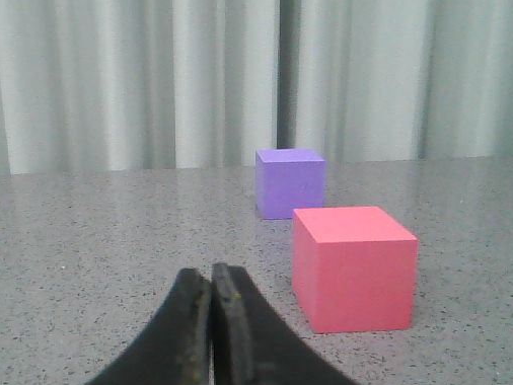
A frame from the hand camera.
Ignore everything else; how wide is the red-pink block at column 354, row 267? Report lengths in inches. -> approximately 3.2 inches
please estimate depth for the red-pink block at column 354, row 267
Report lengths in inches. -> approximately 11.7 inches
Estimate how far from the lens the purple block at column 289, row 182 is. Report lengths in inches. -> approximately 19.6 inches
Measure how far the red-pink block at column 354, row 267 and the purple block at column 289, row 182 are from each other. Report lengths in inches. -> approximately 8.2 inches
